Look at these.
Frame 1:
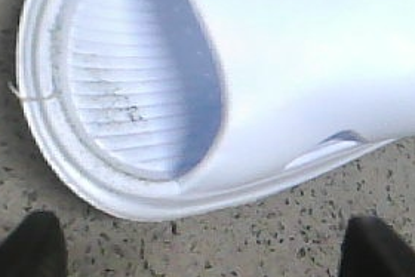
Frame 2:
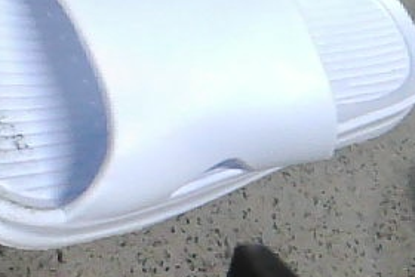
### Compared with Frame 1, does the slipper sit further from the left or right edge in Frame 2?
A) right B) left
A) right

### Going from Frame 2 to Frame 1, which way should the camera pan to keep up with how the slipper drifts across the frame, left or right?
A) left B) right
B) right

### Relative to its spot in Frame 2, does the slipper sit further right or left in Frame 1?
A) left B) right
B) right

